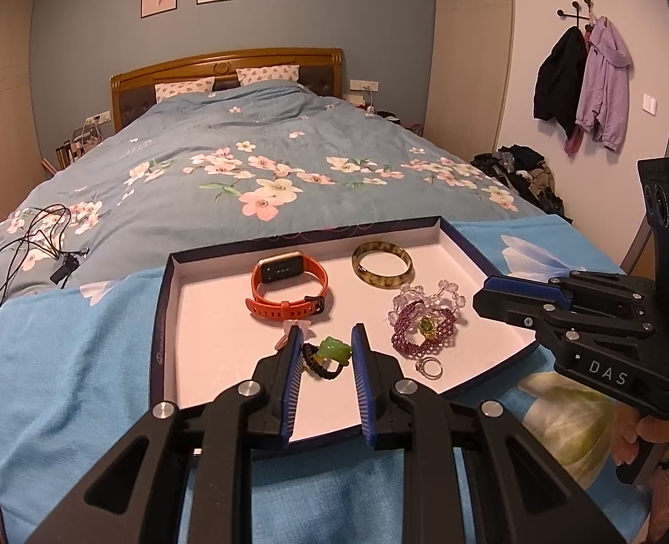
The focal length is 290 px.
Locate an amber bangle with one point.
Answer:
[382, 264]

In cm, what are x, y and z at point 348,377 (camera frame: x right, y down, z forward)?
(1.0, 7.5, 19.4)

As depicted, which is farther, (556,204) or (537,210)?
(556,204)

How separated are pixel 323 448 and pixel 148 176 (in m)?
0.695

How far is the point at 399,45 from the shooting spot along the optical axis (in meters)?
1.802

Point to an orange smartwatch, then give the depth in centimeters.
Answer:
(288,289), 25.5 centimeters

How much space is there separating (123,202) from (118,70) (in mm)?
1953

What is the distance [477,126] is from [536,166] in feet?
2.241

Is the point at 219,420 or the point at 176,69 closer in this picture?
the point at 219,420

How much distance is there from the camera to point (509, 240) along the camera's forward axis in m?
0.346

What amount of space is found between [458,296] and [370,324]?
0.080m

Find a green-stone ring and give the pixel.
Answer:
[330, 356]

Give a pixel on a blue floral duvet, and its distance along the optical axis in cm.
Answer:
[253, 171], 59.4 cm

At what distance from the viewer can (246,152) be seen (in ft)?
2.418

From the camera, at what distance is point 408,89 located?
2.105 m

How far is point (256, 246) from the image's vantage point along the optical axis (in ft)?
0.867

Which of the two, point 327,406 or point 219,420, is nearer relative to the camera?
point 219,420

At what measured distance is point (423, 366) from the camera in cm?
20.2

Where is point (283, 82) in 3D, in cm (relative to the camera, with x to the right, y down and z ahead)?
(-33.0, -124.0, 156.1)

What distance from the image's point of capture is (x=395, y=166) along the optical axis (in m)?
0.799

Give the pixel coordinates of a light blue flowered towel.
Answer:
(67, 356)

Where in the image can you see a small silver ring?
(429,368)

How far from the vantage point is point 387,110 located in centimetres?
219.3
